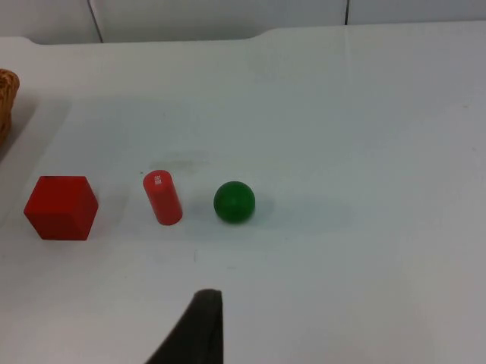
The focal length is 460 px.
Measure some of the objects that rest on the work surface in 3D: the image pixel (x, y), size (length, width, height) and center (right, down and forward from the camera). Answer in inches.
1. red cylinder: [159, 186]; [1.1, 1.0, 2.3]; [-3.2, 0.8, 18.6] in
2. red cube: [58, 208]; [2.0, 1.9, 1.9]; [-7.2, 1.2, 19.0] in
3. green ball: [234, 202]; [1.6, 1.3, 1.5]; [-0.3, 1.0, 18.7] in

